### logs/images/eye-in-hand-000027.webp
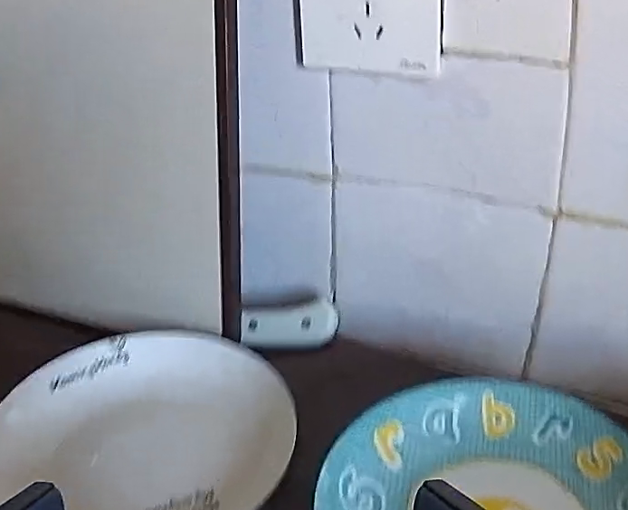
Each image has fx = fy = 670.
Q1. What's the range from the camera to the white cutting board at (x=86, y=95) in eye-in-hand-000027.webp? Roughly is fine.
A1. About 17 in.

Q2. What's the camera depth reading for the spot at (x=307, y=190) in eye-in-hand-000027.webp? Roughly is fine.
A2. About 18 in.

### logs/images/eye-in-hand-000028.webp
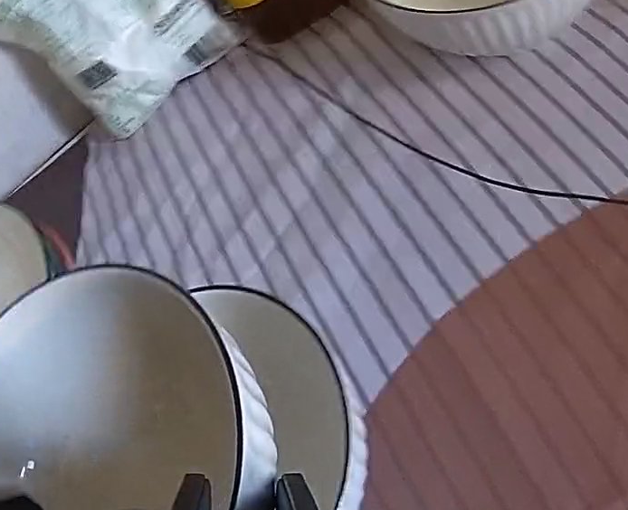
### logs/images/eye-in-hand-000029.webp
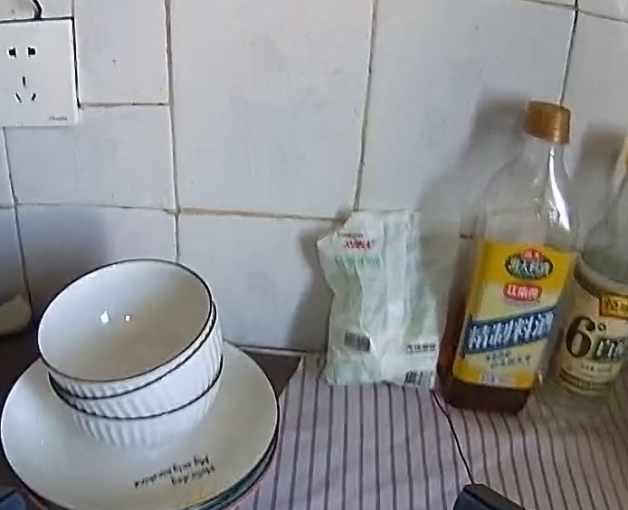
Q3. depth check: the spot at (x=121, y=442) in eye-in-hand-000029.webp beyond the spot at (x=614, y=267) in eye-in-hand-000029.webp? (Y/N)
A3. N.

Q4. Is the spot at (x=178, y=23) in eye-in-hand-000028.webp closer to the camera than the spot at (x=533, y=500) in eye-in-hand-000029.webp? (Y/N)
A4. Y.

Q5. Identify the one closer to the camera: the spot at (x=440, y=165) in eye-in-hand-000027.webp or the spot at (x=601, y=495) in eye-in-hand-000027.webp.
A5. The spot at (x=601, y=495) in eye-in-hand-000027.webp.

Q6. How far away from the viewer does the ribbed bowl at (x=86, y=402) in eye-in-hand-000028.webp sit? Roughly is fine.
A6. About 7 in.

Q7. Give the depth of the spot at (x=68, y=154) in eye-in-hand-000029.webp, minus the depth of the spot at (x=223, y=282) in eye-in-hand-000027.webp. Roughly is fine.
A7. 3 in.

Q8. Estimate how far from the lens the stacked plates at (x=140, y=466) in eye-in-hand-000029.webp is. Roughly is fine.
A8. About 17 in.

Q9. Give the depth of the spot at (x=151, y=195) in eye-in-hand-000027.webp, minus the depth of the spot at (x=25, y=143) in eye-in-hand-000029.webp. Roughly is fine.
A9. -3 in.

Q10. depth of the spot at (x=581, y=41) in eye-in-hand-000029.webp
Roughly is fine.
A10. About 19 in.

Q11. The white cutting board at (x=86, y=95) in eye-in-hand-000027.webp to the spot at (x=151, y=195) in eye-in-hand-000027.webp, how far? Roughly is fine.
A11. About 3 in.

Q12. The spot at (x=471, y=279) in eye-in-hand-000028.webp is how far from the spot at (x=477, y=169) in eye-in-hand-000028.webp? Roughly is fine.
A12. About 2 in.

